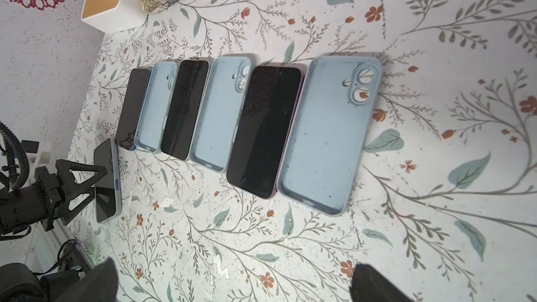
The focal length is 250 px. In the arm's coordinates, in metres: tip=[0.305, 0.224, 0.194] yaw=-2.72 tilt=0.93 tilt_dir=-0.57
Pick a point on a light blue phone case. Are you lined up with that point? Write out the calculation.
Light blue phone case: at (163, 74)
Spot straight below the gripper: (344, 237)
Error right in the picture ≈ -0.273 m
Error up in the picture ≈ 0.243 m
Picture right, in the arm's axes = (cos(yaw), sin(yaw)) = (cos(-2.72), sin(-2.72)) = (-0.912, -0.409)
Picture up, in the arm's axes = (-sin(yaw), cos(yaw)) = (0.409, -0.912)
Move = error right × picture right + error up × picture up = -0.273 × (-0.912, -0.409) + 0.243 × (0.409, -0.912) = (0.348, -0.110) m
Target = tip + move = (0.305, 0.224) + (0.348, -0.110) = (0.653, 0.114) m
Distance to move = √(0.348² + (-0.110)²) = 0.365 m
Lined up (within 0.02 m)? 0.365 ≥ 0.02, so no
